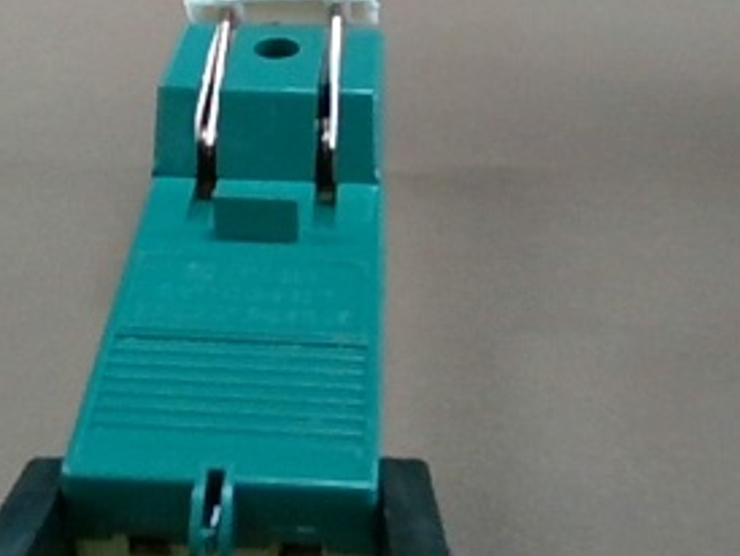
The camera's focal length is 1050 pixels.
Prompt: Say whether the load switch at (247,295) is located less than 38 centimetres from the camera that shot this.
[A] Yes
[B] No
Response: [A]

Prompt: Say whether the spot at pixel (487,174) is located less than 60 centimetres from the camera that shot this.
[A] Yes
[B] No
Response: [A]

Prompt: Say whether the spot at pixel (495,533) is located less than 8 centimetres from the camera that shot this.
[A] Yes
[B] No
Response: [B]

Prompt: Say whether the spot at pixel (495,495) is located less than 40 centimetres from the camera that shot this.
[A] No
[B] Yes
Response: [B]

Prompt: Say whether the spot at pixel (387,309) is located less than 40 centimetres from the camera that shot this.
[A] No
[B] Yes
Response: [B]

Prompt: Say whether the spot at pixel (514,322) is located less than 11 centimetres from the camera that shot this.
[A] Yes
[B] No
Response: [B]

